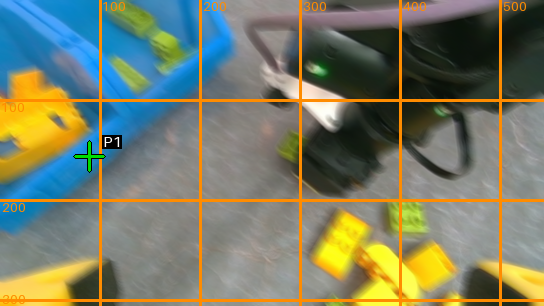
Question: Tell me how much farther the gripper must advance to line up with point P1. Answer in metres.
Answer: 0.238 m

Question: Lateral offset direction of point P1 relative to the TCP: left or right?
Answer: Left

